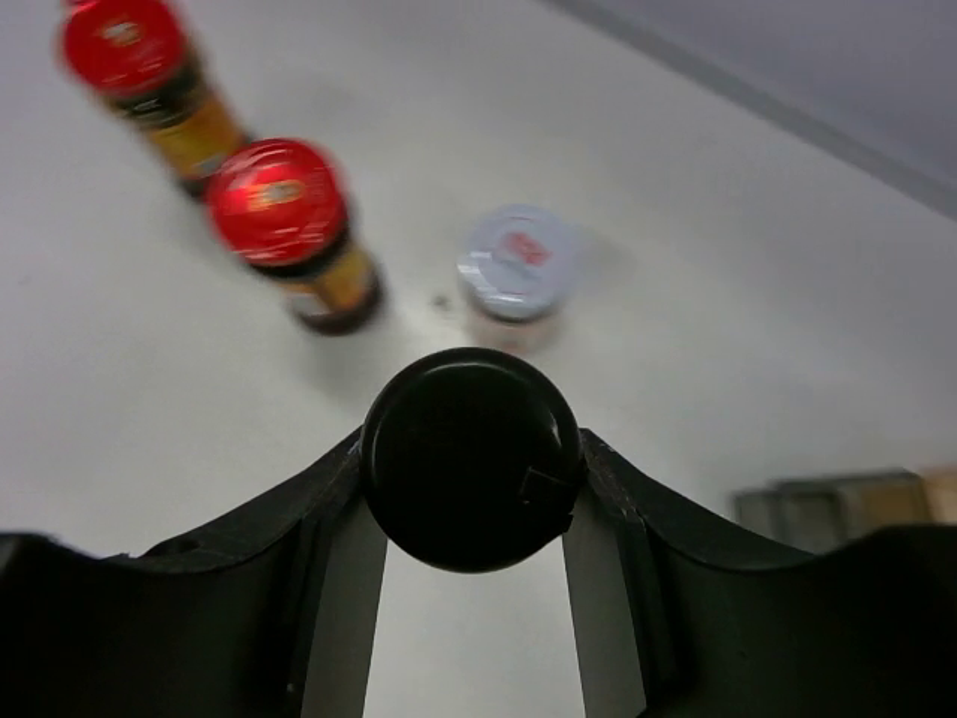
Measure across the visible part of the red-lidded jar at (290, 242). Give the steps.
Actual size ≈ 5.2 cm
Edge pixels: (248, 263), (349, 213)
Size in the image = sqrt((349 - 248)^2 + (263 - 213)^2) = 113 px
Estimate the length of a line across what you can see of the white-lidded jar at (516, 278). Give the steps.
Actual size ≈ 5.9 cm
Edge pixels: (459, 262), (569, 293)
Size in the image = sqrt((569 - 459)^2 + (293 - 262)^2) = 114 px
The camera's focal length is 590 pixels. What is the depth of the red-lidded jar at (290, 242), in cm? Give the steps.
Depth = focal length * actual size / size in the image = 590 * 5.2 / 113 = 27.2 cm
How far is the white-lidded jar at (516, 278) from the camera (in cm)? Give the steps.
Depth = focal length * actual size / size in the image = 590 * 5.9 / 114 = 30.5 cm
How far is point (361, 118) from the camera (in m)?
0.436
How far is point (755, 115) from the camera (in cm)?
43.5
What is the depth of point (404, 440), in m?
0.107
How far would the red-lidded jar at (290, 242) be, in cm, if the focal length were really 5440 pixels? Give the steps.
Depth = focal length * actual size / size in the image = 5440 * 5.2 / 113 = 250.3 cm
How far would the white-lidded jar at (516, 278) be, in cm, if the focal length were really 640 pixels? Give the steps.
Depth = focal length * actual size / size in the image = 640 * 5.9 / 114 = 33.1 cm
